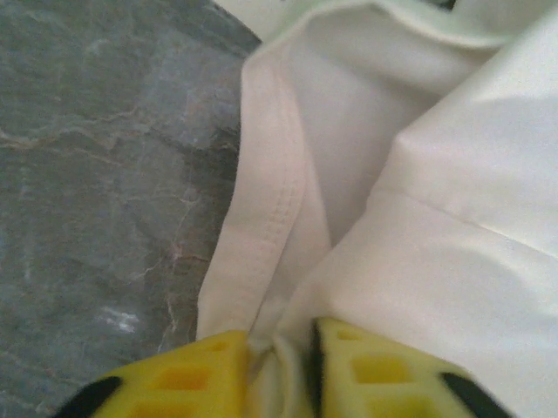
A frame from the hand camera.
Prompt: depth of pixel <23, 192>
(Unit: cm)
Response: 9.2 cm

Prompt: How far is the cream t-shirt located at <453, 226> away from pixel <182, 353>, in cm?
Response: 7.7 cm

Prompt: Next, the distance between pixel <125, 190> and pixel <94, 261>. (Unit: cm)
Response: 2.2 cm

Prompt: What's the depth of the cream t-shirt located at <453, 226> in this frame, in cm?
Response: 9.4 cm

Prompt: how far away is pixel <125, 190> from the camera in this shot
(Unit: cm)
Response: 9.5 cm

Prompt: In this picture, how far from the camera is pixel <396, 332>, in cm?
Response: 9.4 cm

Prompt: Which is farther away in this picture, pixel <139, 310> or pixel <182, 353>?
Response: pixel <139, 310>

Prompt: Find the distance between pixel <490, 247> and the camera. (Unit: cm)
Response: 9.5 cm

